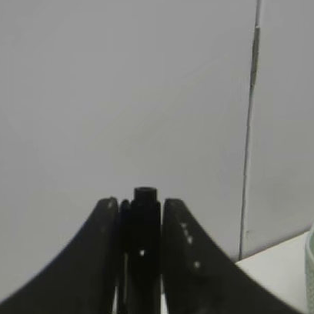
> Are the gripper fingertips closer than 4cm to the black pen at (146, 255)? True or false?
true
